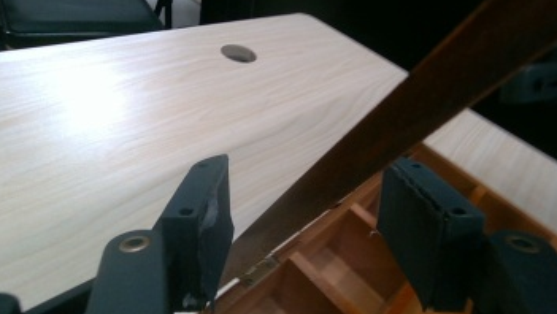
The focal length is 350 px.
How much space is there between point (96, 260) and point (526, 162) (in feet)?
1.677

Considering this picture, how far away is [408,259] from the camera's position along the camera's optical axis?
85mm

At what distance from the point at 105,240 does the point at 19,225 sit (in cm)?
5.4

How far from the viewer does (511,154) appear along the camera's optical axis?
46.5cm

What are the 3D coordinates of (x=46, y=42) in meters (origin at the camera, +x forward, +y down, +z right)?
(0.835, -0.284, -0.572)

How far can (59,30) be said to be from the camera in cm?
83.9

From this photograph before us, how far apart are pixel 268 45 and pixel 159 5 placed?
26.09 inches

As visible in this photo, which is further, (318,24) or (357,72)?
(318,24)

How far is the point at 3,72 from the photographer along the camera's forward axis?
0.319 metres

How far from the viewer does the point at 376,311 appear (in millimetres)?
239

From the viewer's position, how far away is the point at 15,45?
0.810 meters

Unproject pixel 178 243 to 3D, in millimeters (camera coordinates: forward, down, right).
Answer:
(73, 18, -21)

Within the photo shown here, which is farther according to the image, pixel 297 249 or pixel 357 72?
pixel 357 72

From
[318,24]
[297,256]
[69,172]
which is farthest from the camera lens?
[318,24]

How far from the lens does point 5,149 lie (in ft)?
0.842

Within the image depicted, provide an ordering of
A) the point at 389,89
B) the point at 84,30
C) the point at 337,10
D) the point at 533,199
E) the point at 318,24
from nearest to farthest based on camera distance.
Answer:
the point at 533,199, the point at 389,89, the point at 318,24, the point at 84,30, the point at 337,10

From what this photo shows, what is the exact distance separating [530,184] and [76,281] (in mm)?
483

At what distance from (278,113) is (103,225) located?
21.9cm

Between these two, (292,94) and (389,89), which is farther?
(389,89)

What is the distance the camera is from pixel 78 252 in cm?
21.5

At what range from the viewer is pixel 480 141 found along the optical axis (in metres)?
0.468

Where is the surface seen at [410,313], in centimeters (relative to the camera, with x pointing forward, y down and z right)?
(24.3, 11.0, 9.3)

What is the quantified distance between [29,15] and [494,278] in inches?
41.97
